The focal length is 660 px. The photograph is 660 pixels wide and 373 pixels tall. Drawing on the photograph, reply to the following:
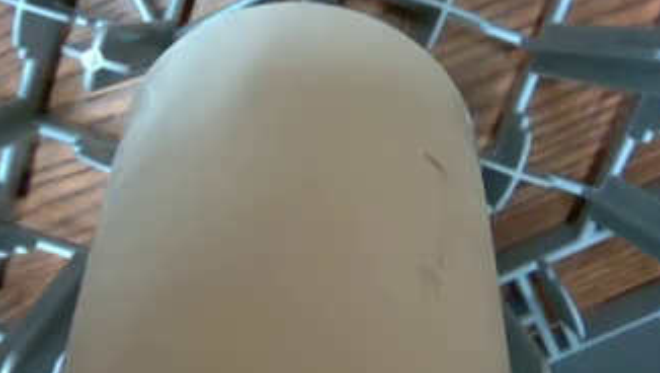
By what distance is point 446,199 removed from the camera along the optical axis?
0.307 feet

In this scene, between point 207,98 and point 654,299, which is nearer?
point 207,98

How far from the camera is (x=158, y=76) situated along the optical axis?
0.349ft

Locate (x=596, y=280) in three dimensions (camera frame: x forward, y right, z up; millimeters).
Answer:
(237, 93, -33)

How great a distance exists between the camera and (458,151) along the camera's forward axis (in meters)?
0.105

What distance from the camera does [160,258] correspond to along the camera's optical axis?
0.079 meters

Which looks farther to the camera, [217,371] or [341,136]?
[341,136]

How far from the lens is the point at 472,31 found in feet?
0.688

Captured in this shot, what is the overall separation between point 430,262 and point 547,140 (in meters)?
0.154

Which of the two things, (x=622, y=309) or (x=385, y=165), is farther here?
(x=622, y=309)

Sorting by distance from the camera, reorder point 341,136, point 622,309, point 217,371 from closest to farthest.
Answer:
point 217,371 → point 341,136 → point 622,309

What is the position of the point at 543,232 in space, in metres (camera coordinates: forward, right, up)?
(0.230, 0.072, -0.015)

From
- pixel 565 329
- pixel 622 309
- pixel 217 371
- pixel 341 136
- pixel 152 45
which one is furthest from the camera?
pixel 622 309

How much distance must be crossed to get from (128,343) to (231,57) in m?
0.046

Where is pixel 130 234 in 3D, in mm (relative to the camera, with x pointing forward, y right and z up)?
(85, -26, -6)

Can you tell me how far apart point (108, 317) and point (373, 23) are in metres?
0.062

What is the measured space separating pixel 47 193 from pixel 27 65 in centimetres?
4.7

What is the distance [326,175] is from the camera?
0.278ft

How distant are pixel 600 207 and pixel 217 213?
160 millimetres

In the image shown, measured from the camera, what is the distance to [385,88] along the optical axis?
9.9 cm

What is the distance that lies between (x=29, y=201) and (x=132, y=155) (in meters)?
0.140

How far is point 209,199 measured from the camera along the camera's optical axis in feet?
0.272

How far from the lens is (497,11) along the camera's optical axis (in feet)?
0.700
